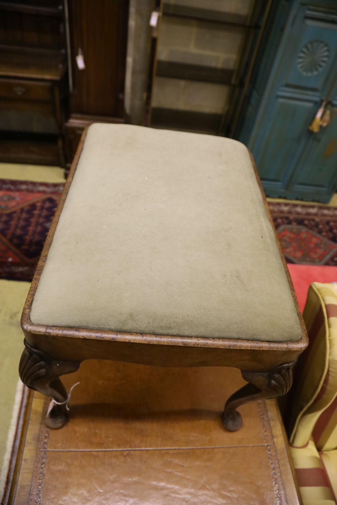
the tassel on cabinet at (x=317, y=119) distance to camera (inches)	74
closer to viewer the cabinet door panel at (x=283, y=139) vs the string tie on tag at (x=62, y=402)	string tie on tag
the spot at (x=61, y=243) camera depth (inches)	34
Euclidean distance the carved cabriole leg at (x=47, y=380) to the string tie on tag at (x=62, y=402) (inches)	5
farther from camera (the spot at (x=305, y=1) vs the spot at (x=143, y=329))	spot at (x=305, y=1)
camera depth of the spot at (x=142, y=75) (inches)	81
depth of the carved cabriole leg at (x=47, y=380) (inches)	34
camera-to-green velvet seat cushion at (x=166, y=241) distance (inches)	34
